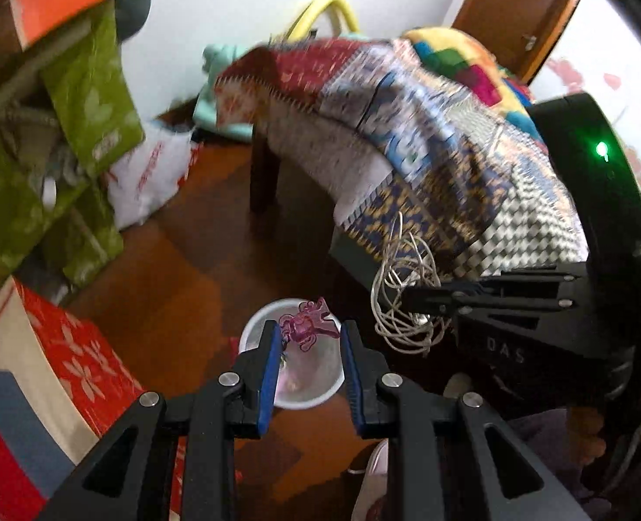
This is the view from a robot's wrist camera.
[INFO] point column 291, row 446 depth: 19.6 in
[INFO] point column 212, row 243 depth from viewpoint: 26.3 in
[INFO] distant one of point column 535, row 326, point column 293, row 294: Point column 293, row 294
